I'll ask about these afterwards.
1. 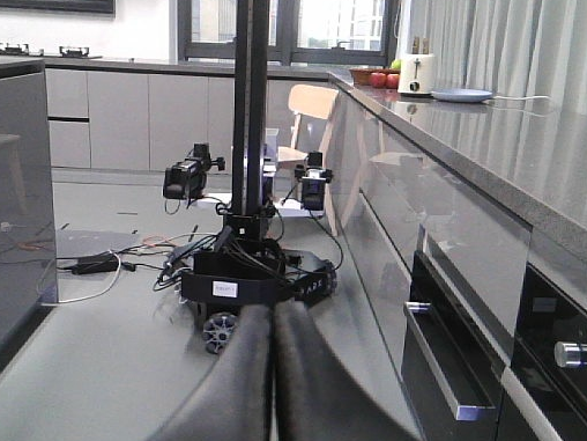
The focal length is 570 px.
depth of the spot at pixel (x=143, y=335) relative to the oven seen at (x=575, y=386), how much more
128 centimetres.
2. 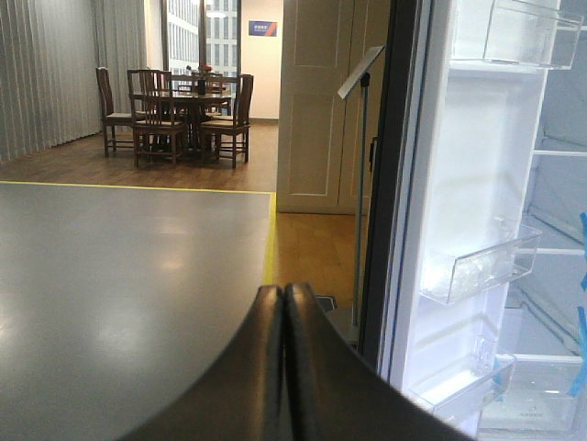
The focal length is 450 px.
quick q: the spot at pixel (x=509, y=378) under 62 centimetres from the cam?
No.
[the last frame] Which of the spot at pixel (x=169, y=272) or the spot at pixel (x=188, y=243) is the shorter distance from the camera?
The spot at pixel (x=169, y=272).
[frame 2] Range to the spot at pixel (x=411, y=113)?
70 centimetres.
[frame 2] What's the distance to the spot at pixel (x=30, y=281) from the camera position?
230 centimetres.
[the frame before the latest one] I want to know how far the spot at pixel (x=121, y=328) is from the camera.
205 centimetres.
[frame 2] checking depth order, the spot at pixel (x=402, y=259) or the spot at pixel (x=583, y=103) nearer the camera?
The spot at pixel (x=402, y=259).
